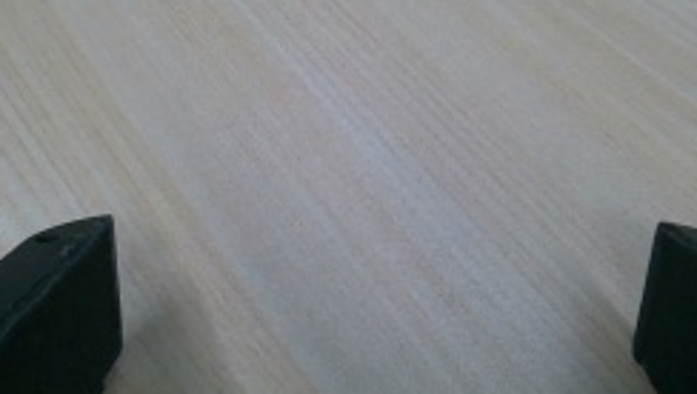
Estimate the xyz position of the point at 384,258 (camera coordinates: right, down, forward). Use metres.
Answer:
(0.006, 0.011, 0.109)

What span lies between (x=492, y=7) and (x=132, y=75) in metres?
0.079

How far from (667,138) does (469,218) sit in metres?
0.044

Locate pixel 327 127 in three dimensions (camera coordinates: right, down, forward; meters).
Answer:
(-0.004, -0.014, 0.121)

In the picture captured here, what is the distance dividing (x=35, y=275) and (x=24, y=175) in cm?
5.4

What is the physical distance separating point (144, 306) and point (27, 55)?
2.49 inches

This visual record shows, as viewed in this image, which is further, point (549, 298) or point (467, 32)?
point (467, 32)

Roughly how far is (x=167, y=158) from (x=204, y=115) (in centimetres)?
1.2

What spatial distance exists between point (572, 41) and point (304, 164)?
0.065 m

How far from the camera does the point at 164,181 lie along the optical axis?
11.4 centimetres

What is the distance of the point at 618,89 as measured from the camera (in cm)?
12.9

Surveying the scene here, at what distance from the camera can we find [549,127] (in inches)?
4.89

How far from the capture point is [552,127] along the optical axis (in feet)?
0.407

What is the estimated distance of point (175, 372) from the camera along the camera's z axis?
0.097 meters

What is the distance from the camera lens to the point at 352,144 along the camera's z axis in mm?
120

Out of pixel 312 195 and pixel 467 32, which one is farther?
pixel 467 32

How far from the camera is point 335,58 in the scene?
5.12 inches

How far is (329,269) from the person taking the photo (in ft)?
0.351

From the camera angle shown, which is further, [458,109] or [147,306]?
[458,109]

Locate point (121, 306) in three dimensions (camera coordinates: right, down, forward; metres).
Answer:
(-0.038, 0.018, 0.102)

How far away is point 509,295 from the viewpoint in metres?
0.107
